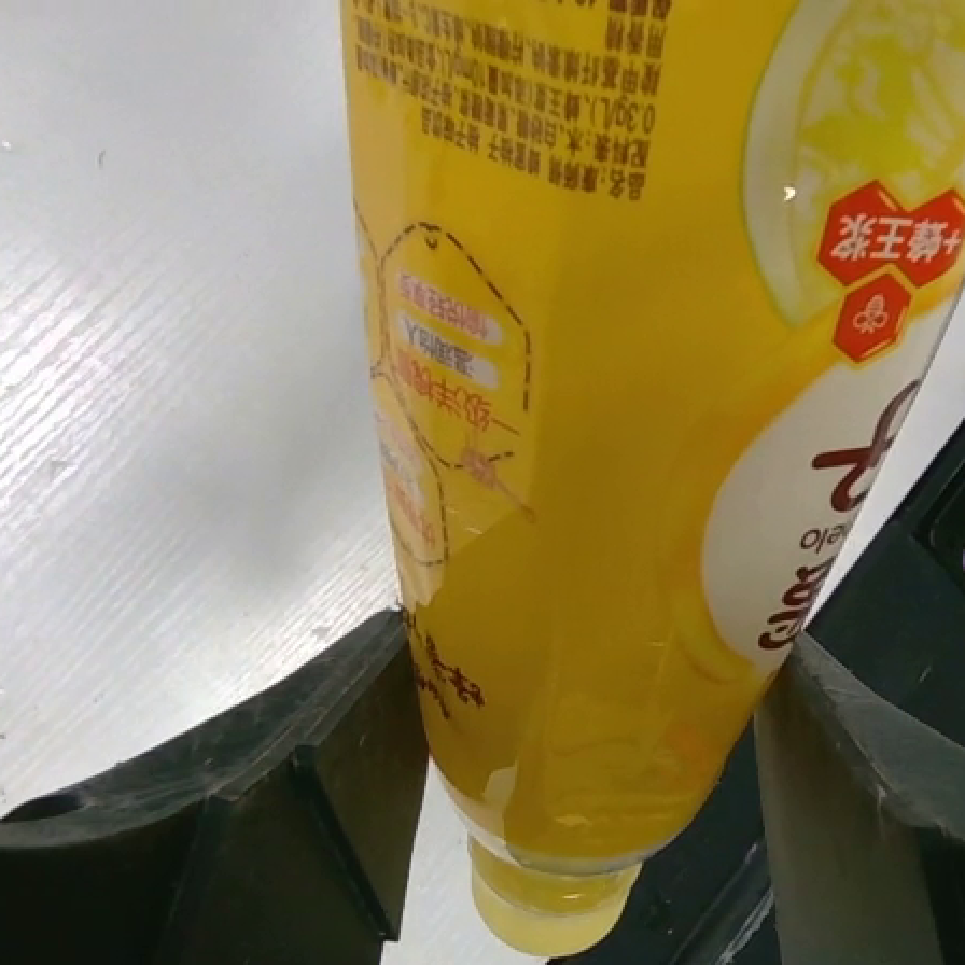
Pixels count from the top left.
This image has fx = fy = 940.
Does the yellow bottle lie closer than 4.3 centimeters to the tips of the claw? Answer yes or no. No
